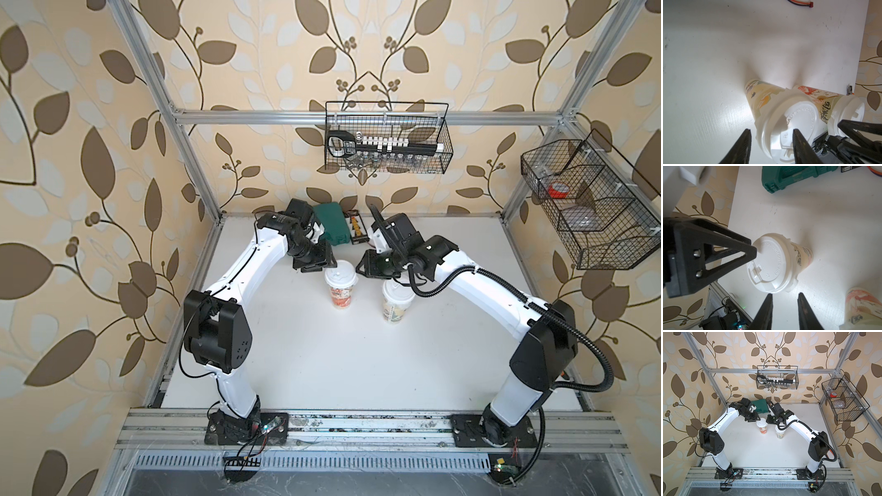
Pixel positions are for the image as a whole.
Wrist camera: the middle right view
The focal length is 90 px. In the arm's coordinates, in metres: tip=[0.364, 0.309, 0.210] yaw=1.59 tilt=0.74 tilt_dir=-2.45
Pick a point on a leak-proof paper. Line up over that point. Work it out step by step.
Leak-proof paper: at (792, 285)
Going straight down, the gripper lands at: (818, 271)
Gap right in the picture ≈ -0.013 m
Gap up in the picture ≈ -0.001 m
Picture right, in the arm's axes = (cos(yaw), sin(yaw)) = (cos(1.59), sin(1.59)) = (-0.019, 1.000)
Picture up, in the arm's axes = (-sin(yaw), cos(yaw)) = (-1.000, -0.019)
Move = gap right * picture right + gap up * picture up = -0.013 * (-0.019, 1.000) + (-0.001) * (-1.000, -0.019) = (0.001, -0.013) m
Target = tip + move = (0.364, 0.309) + (0.001, -0.013) = (0.365, 0.296) m
Distance to move = sqrt(0.001^2 + (-0.013)^2) = 0.013 m
Already lined up (within 0.02 m)? 0.013 < 0.02, so yes
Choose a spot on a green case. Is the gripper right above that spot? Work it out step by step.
Green case: at (791, 176)
Going straight down, the gripper lands at: (818, 271)
Gap right in the picture ≈ -0.065 m
Gap up in the picture ≈ 0.275 m
Picture right, in the arm's axes = (cos(yaw), sin(yaw)) = (cos(1.59), sin(1.59)) = (-0.019, 1.000)
Picture up, in the arm's axes = (-sin(yaw), cos(yaw)) = (-1.000, -0.019)
Move = gap right * picture right + gap up * picture up = -0.065 * (-0.019, 1.000) + 0.275 * (-1.000, -0.019) = (-0.274, -0.070) m
Target = tip + move = (0.364, 0.309) + (-0.274, -0.070) = (0.090, 0.239) m
Distance to move = sqrt((-0.274)^2 + (-0.070)^2) = 0.283 m
Lined up (within 0.02 m)? 0.283 >= 0.02, so no
